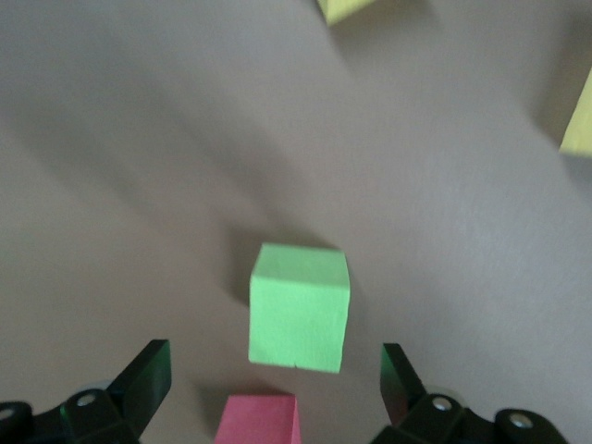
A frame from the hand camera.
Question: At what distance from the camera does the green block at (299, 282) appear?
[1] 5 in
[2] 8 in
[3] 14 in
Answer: [2] 8 in

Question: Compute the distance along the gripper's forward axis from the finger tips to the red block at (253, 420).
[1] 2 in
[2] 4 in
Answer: [2] 4 in

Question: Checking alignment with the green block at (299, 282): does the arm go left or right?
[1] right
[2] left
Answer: [1] right

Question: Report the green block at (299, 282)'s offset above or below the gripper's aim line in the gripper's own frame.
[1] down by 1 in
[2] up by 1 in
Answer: [2] up by 1 in

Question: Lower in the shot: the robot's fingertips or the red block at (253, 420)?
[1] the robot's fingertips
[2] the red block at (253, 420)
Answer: [2] the red block at (253, 420)

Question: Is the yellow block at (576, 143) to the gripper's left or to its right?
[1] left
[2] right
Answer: [2] right

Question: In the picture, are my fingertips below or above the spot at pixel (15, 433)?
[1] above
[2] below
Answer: [1] above

